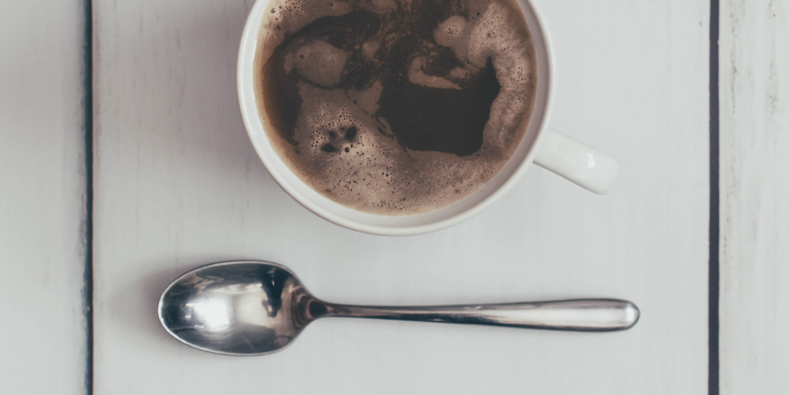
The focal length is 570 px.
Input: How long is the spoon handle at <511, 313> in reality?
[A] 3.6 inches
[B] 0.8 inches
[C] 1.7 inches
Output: A
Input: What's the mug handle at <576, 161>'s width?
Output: 0.4 inches
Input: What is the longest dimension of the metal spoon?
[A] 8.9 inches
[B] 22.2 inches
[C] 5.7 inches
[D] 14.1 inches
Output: C
